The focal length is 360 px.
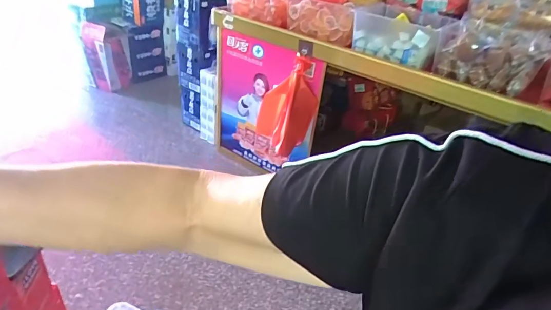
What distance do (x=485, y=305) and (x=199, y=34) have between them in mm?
1875

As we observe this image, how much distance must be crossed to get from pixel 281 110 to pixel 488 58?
0.808 meters

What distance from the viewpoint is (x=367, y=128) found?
2313mm

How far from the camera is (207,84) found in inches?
77.64

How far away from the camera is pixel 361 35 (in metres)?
1.368

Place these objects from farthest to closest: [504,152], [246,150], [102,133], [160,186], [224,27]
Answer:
[102,133]
[246,150]
[224,27]
[160,186]
[504,152]

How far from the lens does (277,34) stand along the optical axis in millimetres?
1545

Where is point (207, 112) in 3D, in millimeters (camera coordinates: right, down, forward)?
(-387, -242, 2026)

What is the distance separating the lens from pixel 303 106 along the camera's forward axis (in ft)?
5.006

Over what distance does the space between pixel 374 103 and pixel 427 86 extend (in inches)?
44.33

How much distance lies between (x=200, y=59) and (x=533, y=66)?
1473 millimetres

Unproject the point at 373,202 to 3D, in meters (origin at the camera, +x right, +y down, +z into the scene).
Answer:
(0.062, 0.030, 0.226)

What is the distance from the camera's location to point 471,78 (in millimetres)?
1193

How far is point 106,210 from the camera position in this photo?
0.962 ft

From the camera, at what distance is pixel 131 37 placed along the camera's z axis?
8.352 feet

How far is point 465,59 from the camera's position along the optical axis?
1.210 metres

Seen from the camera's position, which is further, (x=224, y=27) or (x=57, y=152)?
(x=57, y=152)

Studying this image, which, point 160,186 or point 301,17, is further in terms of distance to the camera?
point 301,17

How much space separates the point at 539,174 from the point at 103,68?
287.5cm

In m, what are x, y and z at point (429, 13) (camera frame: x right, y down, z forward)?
(0.647, -0.595, 1.505)

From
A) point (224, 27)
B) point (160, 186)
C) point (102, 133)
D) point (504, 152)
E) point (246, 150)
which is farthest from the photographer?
point (102, 133)

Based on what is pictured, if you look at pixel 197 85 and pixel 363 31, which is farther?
pixel 197 85

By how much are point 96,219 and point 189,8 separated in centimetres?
181.8
